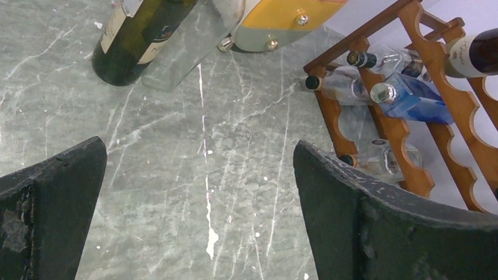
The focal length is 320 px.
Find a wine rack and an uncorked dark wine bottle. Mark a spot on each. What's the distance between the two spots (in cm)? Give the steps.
Wine rack: at (495, 162), depth ≈ 46.4 cm
Uncorked dark wine bottle: at (490, 54), depth ≈ 48.9 cm
Offset in the image plane ≈ 16.3 cm
Depth offset = 48.9 - 46.4 = 2.5 cm
Total distance = sqrt(offset in the image plane^2 + depth offset^2) = sqrt(16.3^2 + 2.5^2) = 16.5 cm
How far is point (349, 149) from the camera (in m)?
0.660
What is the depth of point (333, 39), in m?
0.921
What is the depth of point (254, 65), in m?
0.661
